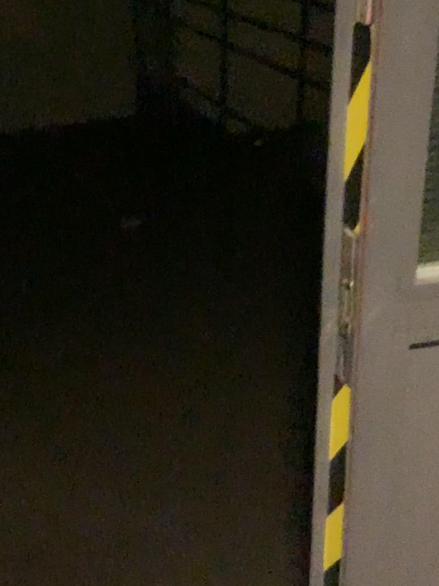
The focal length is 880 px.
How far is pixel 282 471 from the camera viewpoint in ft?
7.98

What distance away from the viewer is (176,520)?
223cm

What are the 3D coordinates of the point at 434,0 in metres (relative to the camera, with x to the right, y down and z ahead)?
(0.22, -0.29, 0.88)

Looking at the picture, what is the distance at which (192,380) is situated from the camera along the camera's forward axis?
277 cm

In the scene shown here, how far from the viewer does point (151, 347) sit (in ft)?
9.67

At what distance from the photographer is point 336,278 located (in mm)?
1037

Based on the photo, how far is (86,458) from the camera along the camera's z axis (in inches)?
95.9

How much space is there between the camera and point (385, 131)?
922 mm

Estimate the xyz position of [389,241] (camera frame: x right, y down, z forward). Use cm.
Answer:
(19, -6, 98)

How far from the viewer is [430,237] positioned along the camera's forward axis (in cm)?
103

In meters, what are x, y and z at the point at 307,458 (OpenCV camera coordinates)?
(0.11, 0.21, 1.18)

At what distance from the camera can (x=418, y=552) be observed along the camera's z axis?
3.99 ft
